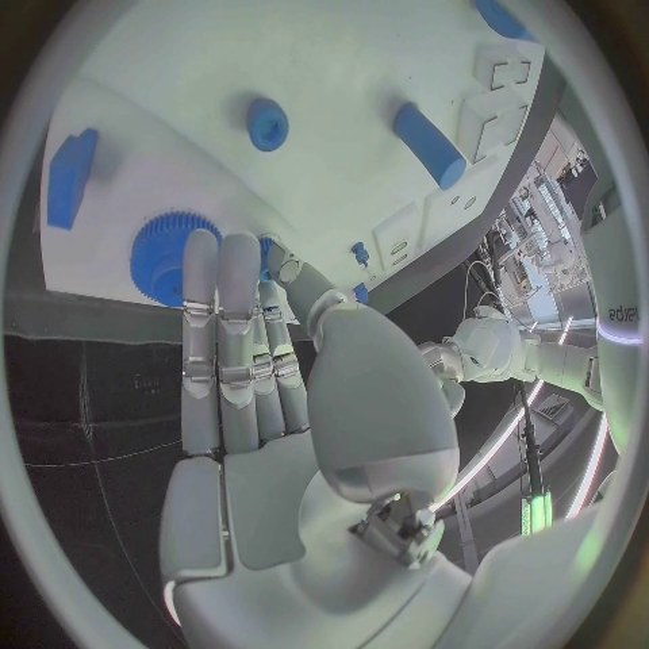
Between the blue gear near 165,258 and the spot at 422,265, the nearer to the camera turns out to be the blue gear near 165,258.
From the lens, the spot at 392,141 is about eight centimetres away.
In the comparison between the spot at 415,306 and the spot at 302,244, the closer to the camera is the spot at 302,244.
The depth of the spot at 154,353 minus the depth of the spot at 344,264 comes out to twenty-eight centimetres.
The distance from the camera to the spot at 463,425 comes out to ninety-three centimetres.
